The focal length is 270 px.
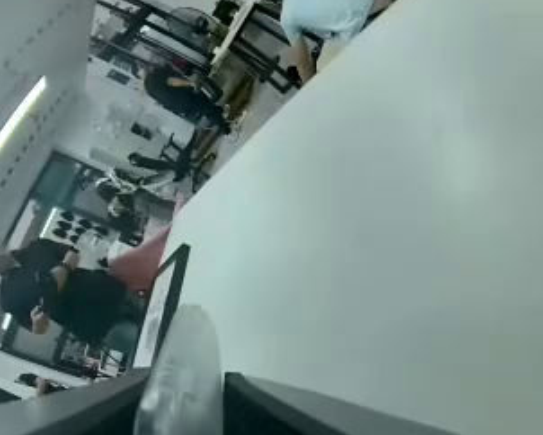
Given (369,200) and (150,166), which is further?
(150,166)

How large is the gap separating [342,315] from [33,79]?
4776mm

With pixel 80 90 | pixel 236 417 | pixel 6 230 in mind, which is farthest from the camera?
pixel 80 90

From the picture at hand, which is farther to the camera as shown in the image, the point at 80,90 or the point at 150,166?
the point at 80,90

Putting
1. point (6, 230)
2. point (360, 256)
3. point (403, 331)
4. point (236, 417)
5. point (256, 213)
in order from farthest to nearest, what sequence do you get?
1. point (6, 230)
2. point (256, 213)
3. point (360, 256)
4. point (403, 331)
5. point (236, 417)

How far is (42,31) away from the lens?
241.0 cm

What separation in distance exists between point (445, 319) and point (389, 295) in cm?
3.0

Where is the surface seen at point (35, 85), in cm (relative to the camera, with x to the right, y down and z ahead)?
(-276.7, -175.1, 238.0)

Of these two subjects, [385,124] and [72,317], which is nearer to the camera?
[385,124]

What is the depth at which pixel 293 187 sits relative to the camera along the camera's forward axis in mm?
241

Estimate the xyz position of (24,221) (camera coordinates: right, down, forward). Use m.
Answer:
(-4.147, -0.019, 3.401)

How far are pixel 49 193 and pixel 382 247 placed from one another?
17.770 feet

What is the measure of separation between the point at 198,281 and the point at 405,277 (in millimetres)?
261

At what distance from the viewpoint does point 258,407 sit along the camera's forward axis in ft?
0.244

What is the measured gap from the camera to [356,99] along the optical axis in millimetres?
213

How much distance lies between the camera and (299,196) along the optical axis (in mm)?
229

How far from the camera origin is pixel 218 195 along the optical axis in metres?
0.399

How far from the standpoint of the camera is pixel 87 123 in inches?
168.12

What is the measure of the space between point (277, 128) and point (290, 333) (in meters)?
0.229

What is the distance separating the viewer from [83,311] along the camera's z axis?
3.633 feet

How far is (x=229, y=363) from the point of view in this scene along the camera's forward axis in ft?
0.677

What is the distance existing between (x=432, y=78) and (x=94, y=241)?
5090 millimetres

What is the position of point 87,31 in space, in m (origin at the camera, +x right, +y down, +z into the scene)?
(-3.059, -3.496, 3.673)
